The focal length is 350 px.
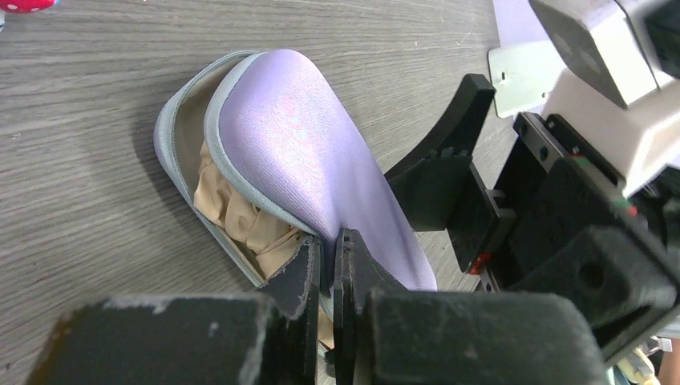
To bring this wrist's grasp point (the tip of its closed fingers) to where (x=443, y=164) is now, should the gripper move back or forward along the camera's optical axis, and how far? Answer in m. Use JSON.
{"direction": "forward", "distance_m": 0.043}

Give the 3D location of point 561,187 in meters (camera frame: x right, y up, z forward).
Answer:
(0.080, 0.002, 0.125)

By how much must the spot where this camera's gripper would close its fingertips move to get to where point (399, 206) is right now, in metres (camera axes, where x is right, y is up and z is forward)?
(0.036, 0.011, 0.040)

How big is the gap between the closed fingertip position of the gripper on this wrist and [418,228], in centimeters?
9.1

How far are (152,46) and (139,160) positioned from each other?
5.1cm

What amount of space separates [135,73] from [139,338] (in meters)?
0.143

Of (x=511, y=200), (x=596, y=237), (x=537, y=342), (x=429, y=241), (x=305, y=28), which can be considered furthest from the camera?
(x=429, y=241)

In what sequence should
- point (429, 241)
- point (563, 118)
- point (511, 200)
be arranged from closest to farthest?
1. point (563, 118)
2. point (511, 200)
3. point (429, 241)

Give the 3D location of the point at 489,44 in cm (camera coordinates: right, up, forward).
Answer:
(24.7, 24.6, 56.8)

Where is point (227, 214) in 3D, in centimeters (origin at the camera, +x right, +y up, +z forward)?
(-4.5, -0.8, 13.9)

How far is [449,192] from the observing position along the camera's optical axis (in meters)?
0.205

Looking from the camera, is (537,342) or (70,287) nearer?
(537,342)

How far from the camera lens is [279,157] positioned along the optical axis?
118 millimetres

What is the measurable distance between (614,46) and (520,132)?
0.063 metres

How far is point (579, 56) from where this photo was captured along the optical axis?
11.7 centimetres

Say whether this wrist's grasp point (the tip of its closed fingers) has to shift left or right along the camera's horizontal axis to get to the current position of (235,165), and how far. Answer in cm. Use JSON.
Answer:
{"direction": "left", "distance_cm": 3.2}

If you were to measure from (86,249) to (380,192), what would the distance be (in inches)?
4.86

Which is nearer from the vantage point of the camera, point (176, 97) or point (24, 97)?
point (24, 97)

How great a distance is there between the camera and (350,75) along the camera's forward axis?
258 millimetres

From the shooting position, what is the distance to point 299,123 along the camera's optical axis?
129mm

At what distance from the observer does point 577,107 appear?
0.134 m

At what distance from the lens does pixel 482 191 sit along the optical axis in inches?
7.16

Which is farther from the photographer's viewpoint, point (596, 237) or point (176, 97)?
point (176, 97)

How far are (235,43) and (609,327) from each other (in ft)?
0.634

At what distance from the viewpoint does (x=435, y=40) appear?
39.3 centimetres

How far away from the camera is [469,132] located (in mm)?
182

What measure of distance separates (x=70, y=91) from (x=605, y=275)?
181 mm
